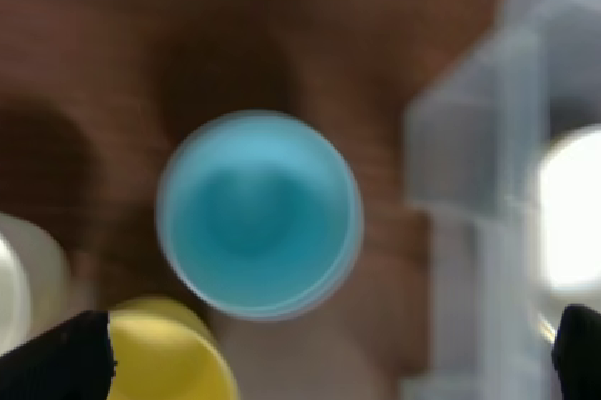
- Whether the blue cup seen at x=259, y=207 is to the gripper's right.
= no
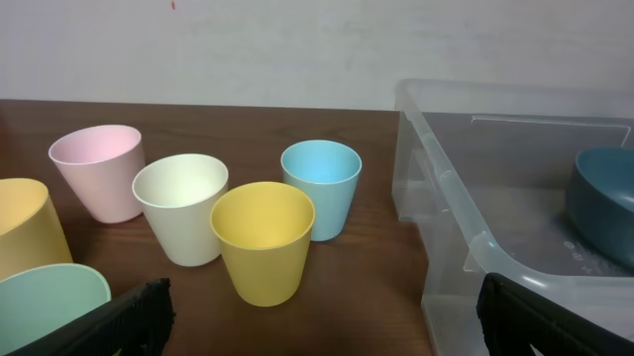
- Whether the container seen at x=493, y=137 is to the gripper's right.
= yes
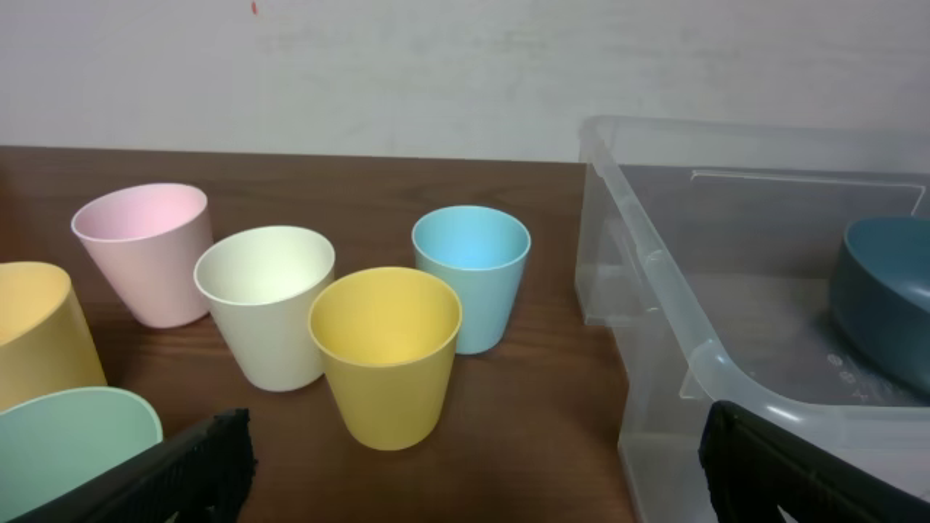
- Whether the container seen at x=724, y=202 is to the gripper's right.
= yes
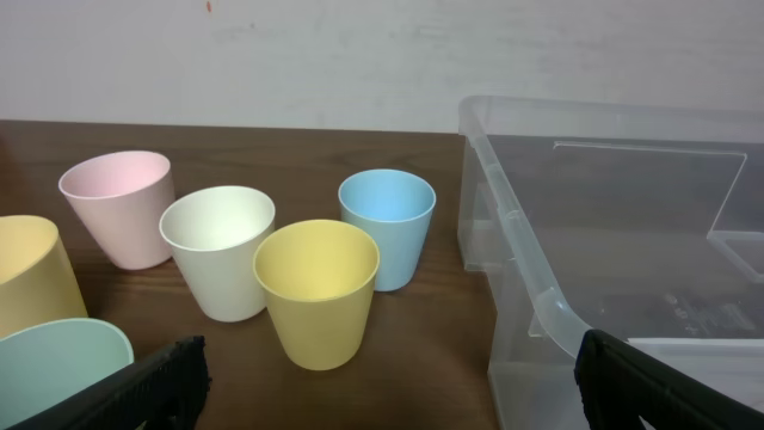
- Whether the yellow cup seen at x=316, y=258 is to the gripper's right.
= no
